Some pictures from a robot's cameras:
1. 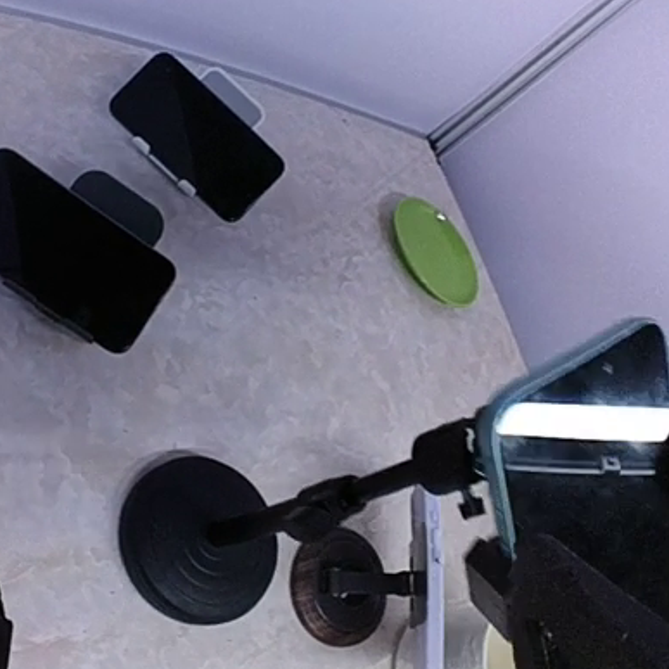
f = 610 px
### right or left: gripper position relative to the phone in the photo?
right

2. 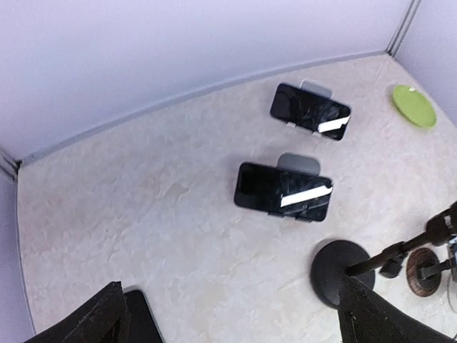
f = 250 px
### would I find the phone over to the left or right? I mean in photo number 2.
right

